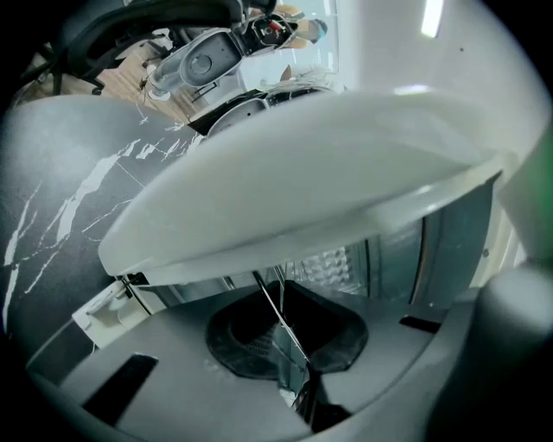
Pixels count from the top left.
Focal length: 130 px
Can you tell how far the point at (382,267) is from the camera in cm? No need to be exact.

approximately 22 cm

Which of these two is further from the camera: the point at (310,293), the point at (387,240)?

the point at (387,240)

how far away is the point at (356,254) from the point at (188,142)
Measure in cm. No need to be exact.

approximately 41 cm

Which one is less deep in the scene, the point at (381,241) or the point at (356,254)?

the point at (381,241)

